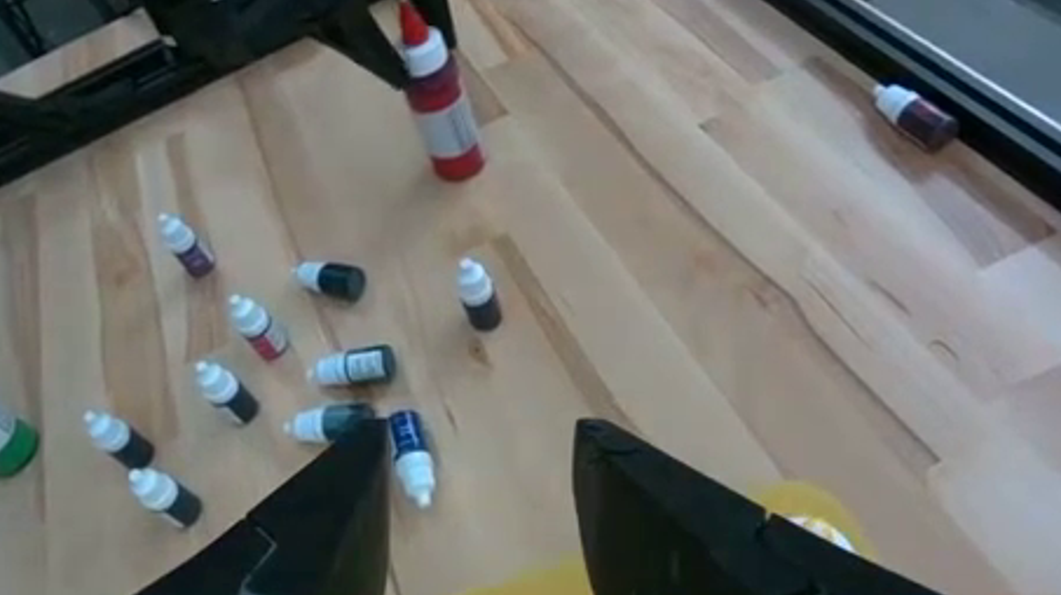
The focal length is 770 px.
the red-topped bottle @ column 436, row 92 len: 0.111 metres
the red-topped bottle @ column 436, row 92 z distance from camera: 0.433 metres
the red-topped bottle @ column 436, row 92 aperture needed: 0.032 metres
